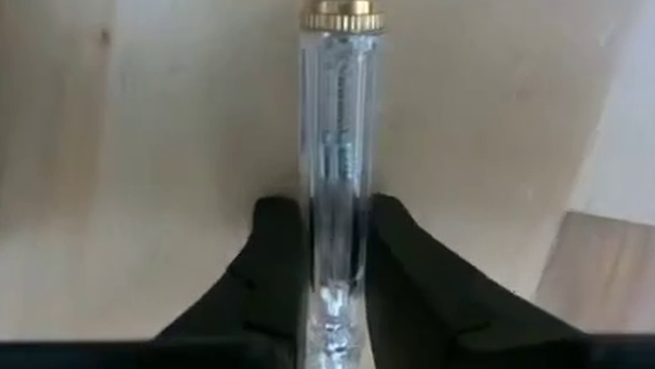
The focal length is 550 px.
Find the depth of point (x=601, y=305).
The z-distance from the camera to point (x=601, y=305) is 12.2 centimeters.

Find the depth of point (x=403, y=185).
The z-distance from the camera to point (x=403, y=185) is 10.9 centimeters.

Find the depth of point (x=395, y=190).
The z-distance from the camera to point (x=395, y=190) is 10.9 centimeters.

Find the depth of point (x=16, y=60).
The z-distance from the camera to point (x=16, y=60) is 9.5 centimeters.

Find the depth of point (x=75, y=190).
The z-distance from the camera to point (x=75, y=190) is 10.5 centimeters.

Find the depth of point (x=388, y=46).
The z-distance from the camera to point (x=388, y=46) is 9.9 centimeters.

